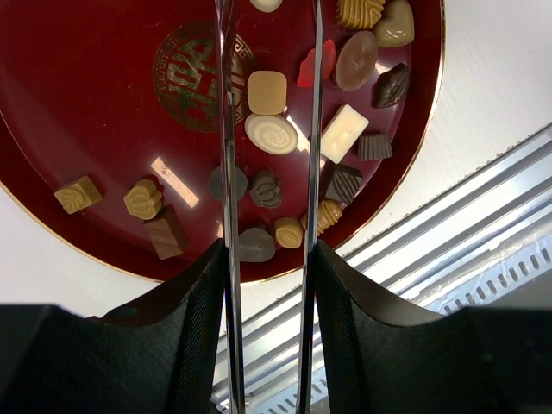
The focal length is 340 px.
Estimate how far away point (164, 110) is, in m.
0.231
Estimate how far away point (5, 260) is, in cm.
26.9
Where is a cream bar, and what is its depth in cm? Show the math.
Position in the image: (344, 134)
Opposite edges: (324, 155), (357, 112)
Span in the image = sqrt((357 - 324)^2 + (155 - 112)^2) = 54 px
True span ≈ 3.6 cm
Depth = focal length * true span / span in the image = 340 * 3.6 / 54 = 22.7 cm
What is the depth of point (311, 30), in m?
0.217
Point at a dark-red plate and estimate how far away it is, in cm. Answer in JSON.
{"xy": [78, 78], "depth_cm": 22.0}
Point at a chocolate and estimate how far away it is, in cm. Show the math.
Position in the image: (354, 60)
Opposite edges: (338, 56), (374, 65)
Span in the image = sqrt((374 - 338)^2 + (65 - 56)^2) = 37 px
True span ≈ 2.4 cm
Depth = focal length * true span / span in the image = 340 * 2.4 / 37 = 22.1 cm
